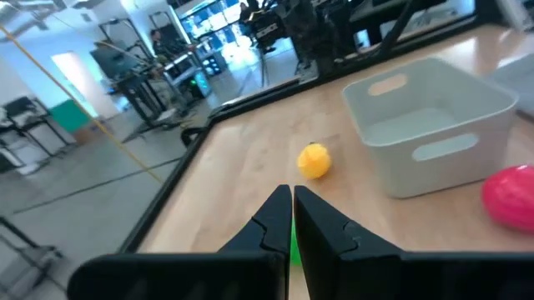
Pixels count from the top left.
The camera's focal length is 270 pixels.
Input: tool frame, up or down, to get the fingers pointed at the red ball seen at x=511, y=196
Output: down
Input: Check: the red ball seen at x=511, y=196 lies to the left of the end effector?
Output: no
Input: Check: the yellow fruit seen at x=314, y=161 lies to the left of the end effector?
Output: no
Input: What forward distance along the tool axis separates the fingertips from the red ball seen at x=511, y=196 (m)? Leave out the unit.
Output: 0.09
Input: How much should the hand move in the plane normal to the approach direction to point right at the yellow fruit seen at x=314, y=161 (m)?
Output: right 0.05 / down 0.08
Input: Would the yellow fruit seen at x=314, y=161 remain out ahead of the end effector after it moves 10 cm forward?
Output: yes
